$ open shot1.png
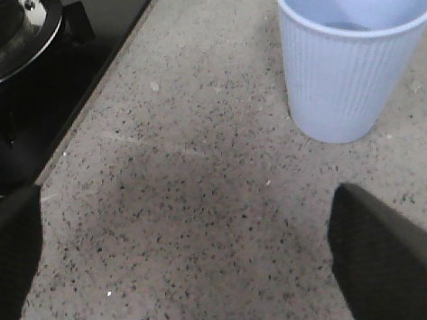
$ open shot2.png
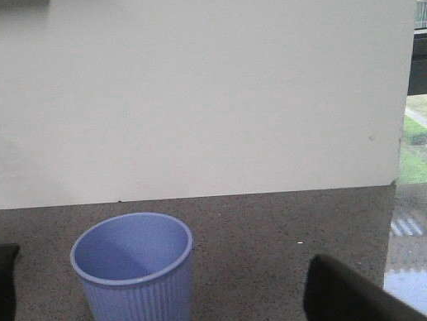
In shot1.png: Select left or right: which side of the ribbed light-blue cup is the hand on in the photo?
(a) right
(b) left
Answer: (b) left
